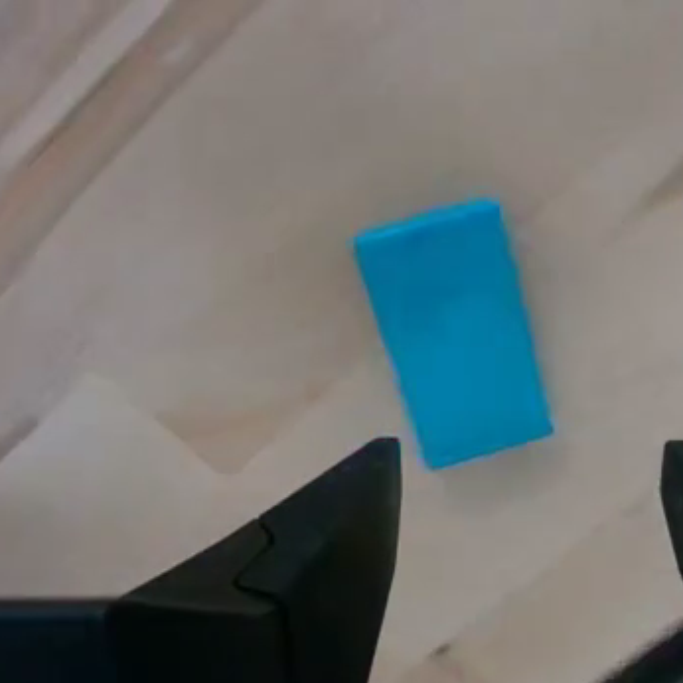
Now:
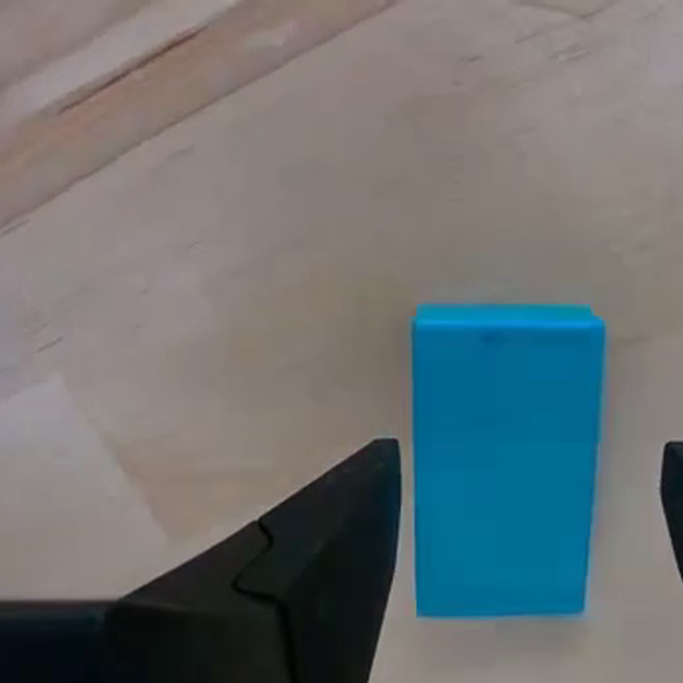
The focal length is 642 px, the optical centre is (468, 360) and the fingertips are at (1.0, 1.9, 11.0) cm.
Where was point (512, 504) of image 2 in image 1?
[467, 357]
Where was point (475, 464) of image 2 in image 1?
[430, 335]
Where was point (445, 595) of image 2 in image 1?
[444, 445]
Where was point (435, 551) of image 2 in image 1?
[427, 415]
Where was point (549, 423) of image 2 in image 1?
[477, 288]
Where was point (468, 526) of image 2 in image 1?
[439, 383]
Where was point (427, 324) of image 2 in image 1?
[366, 243]
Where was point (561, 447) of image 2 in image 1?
[496, 310]
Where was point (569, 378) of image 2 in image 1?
[485, 255]
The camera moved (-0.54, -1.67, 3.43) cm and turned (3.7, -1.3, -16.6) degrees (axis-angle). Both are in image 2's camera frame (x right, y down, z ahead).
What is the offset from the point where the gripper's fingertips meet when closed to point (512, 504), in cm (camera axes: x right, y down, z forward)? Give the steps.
Same point in image 1: (467, 357)
Lens distortion: small
Corrected for the turn = (467, 357) rotated by (-3.7, 1.3, 16.6) degrees = (476, 400)
Disparity in y = 400 - 504 = -104 px
Pixels from centre = 400 - 360 = 40 px
Depth = (focal length · move down - pixels from centre · move ahead) / disparity = (642 · (-1.67) - 40 · 3.43) / (-104) = (-1072.14 - 137.2) / (-104) = -1209.34 / (-104) = 11.6 cm
Right of the camera = (x - centre x) · depth / focal length = (512 - 468) · 11.6 / 642 = 0.8 cm
Down from the camera = (y - centre y) · depth / focal length = (504 - 360) · 11.6 / 642 = 2.6 cm
From the fingertips = (right, down, depth) - fingertips = (0.8, 2.6, 11.6) - (1.0, 1.9, 11.0) = (-0.2, 0.7, 0.6) cm
Is that point where the fingertips would close? yes
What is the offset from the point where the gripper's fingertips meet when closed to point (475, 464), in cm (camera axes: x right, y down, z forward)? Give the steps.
Same point in image 1: (430, 335)
Lens distortion: small
Corrected for the turn = (430, 335) rotated by (-3.7, 1.3, 16.6) degrees = (447, 368)
Disparity in y = 368 - 464 = -96 px
Pixels from centre = 368 - 360 = 8 px
Depth = (focal length · move down - pixels from centre · move ahead) / disparity = (642 · (-1.67) - 8 · 3.43) / (-96) = (-1072.14 - 27.44) / (-96) = -1099.58 / (-96) = 11.5 cm
Right of the camera = (x - centre x) · depth / focal length = (475 - 468) · 11.5 / 642 = 0.1 cm
Down from the camera = (y - centre y) · depth / focal length = (464 - 360) · 11.5 / 642 = 1.9 cm
From the fingertips = (right, down, depth) - fingertips = (0.1, 1.9, 11.5) - (1.0, 1.9, 11.0) = (-0.9, 0.0, 0.5) cm
Is that point where the fingertips would close? maybe
